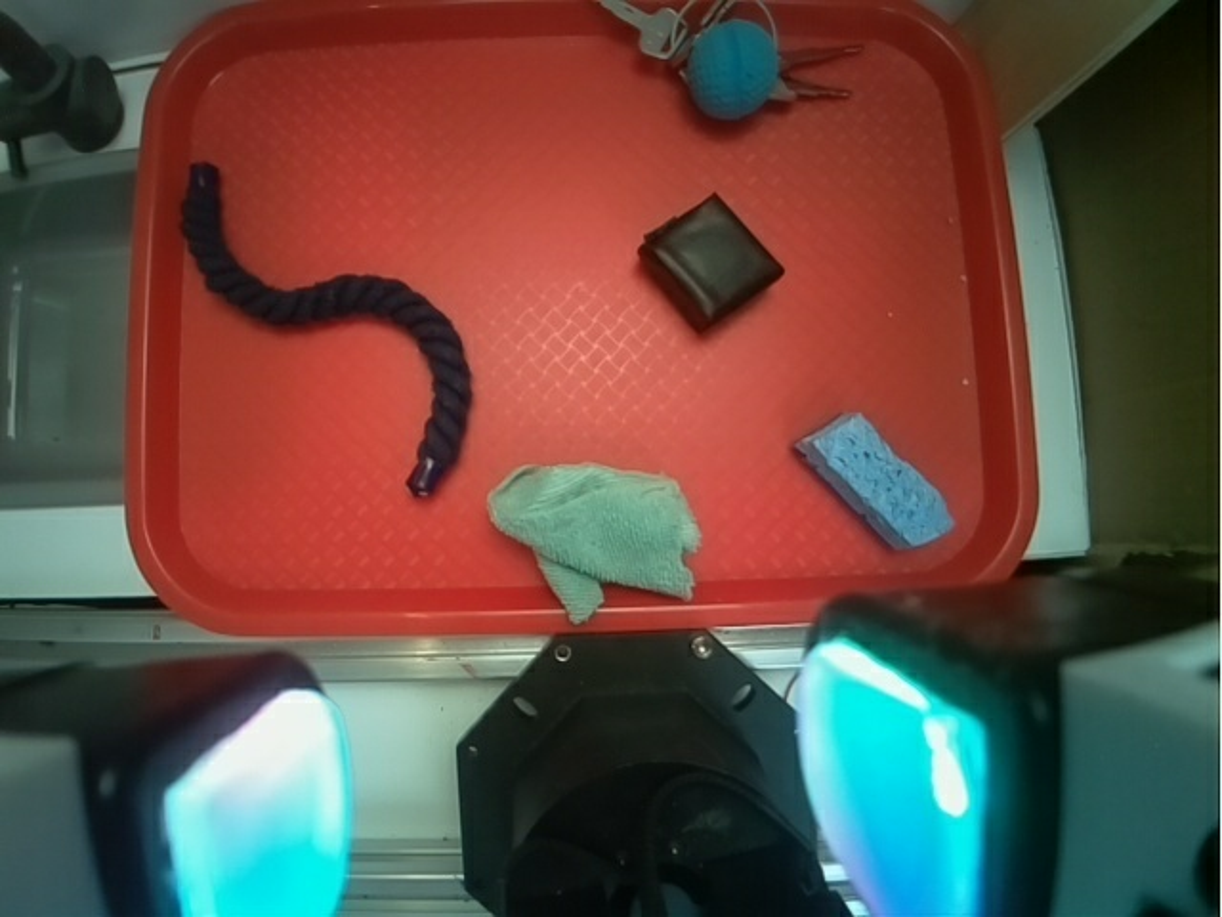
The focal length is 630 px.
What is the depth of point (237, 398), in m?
0.277
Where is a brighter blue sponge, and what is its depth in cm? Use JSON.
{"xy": [873, 480], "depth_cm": 26.6}
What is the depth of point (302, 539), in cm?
27.4
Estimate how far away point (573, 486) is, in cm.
25.6
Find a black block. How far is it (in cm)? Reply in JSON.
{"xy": [709, 260], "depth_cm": 26.5}
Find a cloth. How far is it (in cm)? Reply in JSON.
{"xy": [596, 530], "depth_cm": 25.4}
